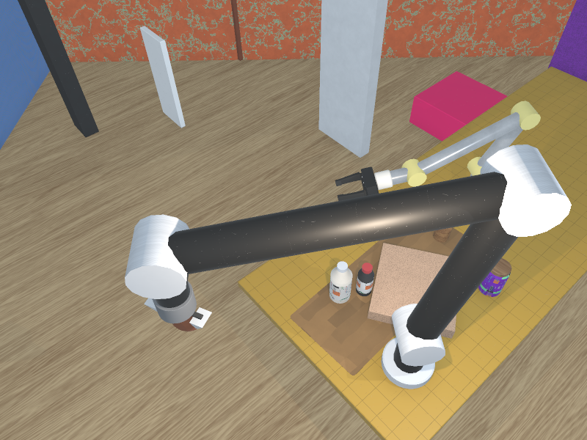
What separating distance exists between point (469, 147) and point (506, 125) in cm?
11.9

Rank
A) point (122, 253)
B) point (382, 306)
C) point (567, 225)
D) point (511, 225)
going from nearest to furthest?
1. point (511, 225)
2. point (382, 306)
3. point (567, 225)
4. point (122, 253)

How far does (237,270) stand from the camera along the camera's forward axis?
2.466 metres

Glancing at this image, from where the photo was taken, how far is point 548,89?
211.3 cm

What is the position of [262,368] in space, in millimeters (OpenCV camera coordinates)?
(-138, 657, 2118)

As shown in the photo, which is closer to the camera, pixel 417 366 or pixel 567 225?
pixel 417 366

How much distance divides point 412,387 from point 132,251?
0.809 m

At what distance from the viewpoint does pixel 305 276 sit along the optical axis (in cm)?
149.2

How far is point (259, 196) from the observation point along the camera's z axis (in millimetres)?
2813

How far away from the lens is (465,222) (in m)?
0.793

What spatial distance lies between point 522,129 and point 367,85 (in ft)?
4.341

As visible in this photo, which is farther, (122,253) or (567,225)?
(122,253)

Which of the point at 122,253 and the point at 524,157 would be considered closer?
the point at 524,157

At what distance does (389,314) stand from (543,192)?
70.5 cm

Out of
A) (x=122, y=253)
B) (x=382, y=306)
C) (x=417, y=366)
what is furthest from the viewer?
(x=122, y=253)

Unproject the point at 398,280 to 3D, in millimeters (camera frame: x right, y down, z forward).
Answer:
(311, 180, 1425)

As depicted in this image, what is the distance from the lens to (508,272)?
1.345 m

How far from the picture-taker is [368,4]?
91.15 inches

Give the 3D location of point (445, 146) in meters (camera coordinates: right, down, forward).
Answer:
(0.595, -0.290, 1.881)

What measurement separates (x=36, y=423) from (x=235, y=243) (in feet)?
5.633

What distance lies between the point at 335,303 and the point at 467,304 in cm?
38.7

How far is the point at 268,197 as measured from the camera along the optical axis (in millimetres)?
2803

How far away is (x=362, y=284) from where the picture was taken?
1.397 meters
